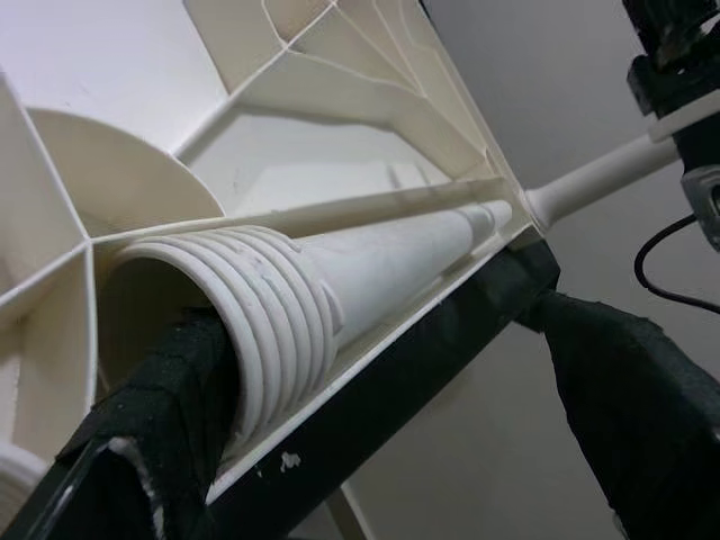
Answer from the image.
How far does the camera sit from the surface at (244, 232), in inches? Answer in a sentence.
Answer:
From the lens, the surface at (244, 232) is about 3.5 inches away.
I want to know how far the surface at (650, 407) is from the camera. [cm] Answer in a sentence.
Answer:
The camera is separated from the surface at (650, 407) by 6.7 centimeters.
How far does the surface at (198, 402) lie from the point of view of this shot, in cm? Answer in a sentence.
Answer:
The surface at (198, 402) is at a depth of 6.8 centimeters.
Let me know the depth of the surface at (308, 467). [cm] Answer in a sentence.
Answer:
In this image, the depth of the surface at (308, 467) is roughly 16.5 centimeters.
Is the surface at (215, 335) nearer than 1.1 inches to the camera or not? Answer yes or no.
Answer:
No
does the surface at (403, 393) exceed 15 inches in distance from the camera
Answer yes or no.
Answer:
No
